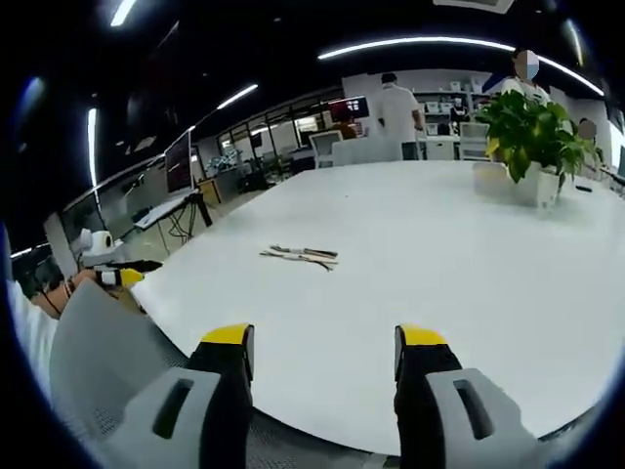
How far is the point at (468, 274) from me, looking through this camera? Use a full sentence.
As far as I can tell, the point at (468, 274) is 242 mm from the camera.
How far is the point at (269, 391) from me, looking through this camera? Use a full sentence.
As far as I can tell, the point at (269, 391) is 168 mm from the camera.
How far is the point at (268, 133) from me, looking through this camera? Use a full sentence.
As far as I can tell, the point at (268, 133) is 5259 mm from the camera.
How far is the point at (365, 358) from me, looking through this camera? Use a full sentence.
As far as I can tell, the point at (365, 358) is 186 mm from the camera.
